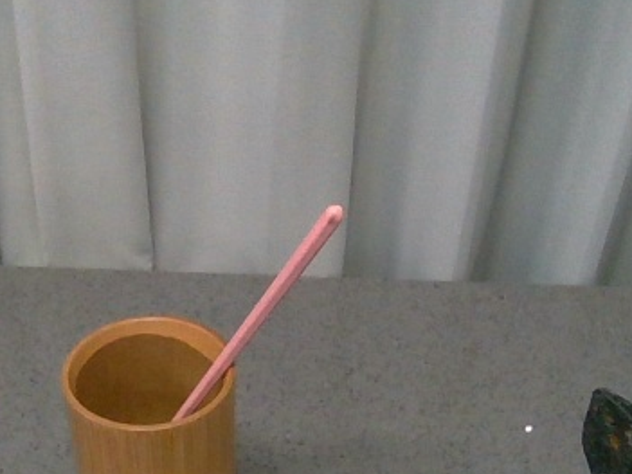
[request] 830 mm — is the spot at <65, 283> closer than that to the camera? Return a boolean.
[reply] true
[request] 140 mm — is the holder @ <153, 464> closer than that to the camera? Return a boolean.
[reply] false
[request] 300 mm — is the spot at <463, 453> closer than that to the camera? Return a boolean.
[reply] false
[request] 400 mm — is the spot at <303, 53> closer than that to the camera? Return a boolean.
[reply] false
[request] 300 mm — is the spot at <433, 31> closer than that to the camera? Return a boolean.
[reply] false
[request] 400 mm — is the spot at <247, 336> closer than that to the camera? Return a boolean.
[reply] true
